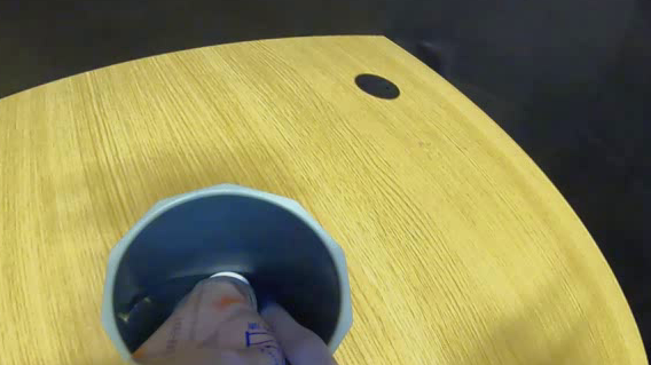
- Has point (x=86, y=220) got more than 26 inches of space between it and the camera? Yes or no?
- no
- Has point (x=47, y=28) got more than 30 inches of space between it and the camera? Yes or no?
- no
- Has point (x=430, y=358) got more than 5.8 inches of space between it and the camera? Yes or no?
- yes
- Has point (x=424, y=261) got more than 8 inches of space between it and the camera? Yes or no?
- yes
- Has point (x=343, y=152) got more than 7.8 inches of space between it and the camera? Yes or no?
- yes
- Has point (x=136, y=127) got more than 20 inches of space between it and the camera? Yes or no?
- no
